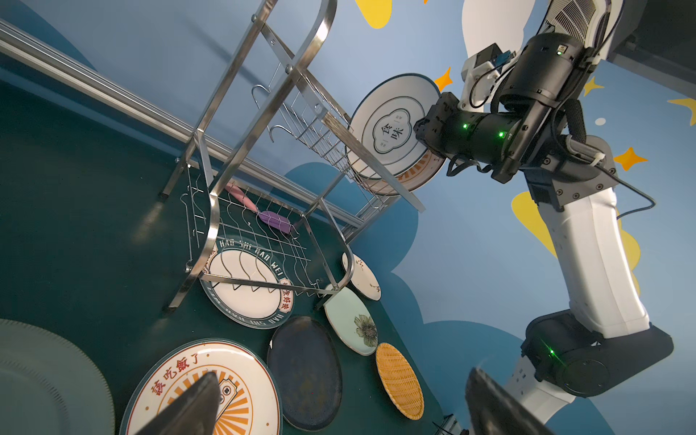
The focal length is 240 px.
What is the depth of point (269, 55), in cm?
50.6
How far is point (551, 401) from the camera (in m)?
0.342
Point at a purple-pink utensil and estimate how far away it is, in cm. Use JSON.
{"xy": [279, 222], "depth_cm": 66.0}
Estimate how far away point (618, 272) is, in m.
0.280
